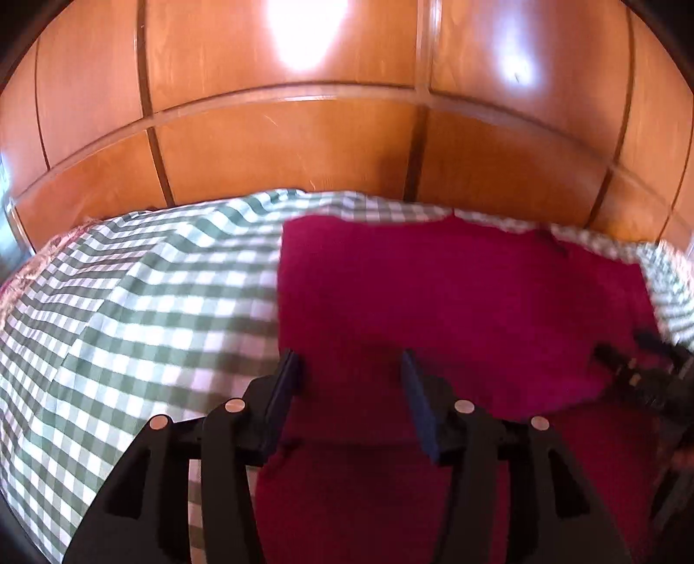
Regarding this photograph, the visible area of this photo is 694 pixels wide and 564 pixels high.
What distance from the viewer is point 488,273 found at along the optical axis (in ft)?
0.620

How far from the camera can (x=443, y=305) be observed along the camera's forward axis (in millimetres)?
167

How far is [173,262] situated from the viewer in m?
0.219

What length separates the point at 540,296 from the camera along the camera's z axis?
17.6 centimetres

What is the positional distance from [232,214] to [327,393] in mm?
233

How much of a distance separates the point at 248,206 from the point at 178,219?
110 mm

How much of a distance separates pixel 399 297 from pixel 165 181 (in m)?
0.427

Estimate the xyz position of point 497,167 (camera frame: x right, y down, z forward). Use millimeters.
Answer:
(223, -178, 316)

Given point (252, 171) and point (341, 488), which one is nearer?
point (341, 488)

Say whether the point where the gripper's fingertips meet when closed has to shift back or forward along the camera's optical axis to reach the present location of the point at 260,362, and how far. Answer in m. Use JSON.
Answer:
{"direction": "forward", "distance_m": 0.030}

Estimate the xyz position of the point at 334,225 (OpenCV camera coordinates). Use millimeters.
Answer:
(-9, -50, 205)

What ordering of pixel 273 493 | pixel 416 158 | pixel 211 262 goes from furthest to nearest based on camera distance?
1. pixel 416 158
2. pixel 211 262
3. pixel 273 493

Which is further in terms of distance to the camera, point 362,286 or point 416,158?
point 416,158

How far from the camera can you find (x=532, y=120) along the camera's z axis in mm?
250

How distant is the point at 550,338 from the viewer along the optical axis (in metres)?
0.148

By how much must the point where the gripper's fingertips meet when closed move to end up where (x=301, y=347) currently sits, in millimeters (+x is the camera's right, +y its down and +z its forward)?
(-24, -3, 11)

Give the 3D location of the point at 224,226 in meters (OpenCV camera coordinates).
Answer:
(-0.132, -0.069, 0.264)

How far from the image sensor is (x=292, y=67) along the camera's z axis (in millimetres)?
238

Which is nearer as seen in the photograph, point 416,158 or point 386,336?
point 386,336

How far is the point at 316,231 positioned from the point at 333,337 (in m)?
0.093

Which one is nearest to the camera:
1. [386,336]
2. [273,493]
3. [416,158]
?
[273,493]

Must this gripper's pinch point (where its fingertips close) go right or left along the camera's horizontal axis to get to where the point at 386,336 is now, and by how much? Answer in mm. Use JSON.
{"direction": "right", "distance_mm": 24}

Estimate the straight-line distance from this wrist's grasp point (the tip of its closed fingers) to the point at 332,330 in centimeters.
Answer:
2.3

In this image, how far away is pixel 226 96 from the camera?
26.2 centimetres

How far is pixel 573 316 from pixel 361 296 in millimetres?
181

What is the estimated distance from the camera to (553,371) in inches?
5.13

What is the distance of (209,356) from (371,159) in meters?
0.308
